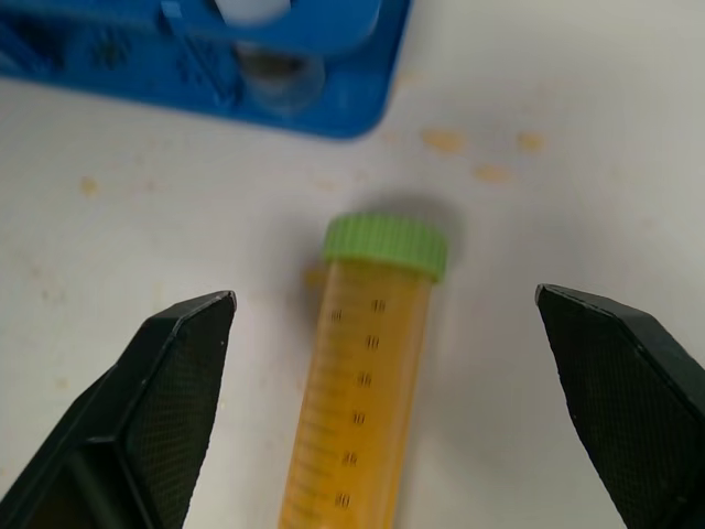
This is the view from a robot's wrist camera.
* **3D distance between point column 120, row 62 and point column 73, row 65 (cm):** 2
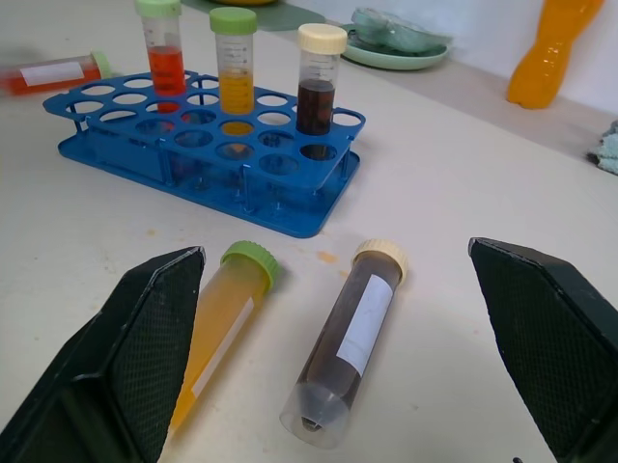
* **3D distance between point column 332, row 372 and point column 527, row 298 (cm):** 11
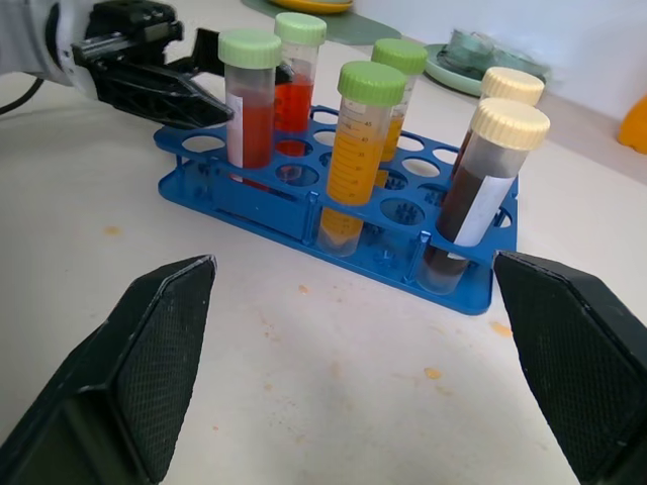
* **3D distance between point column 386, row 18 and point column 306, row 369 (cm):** 74
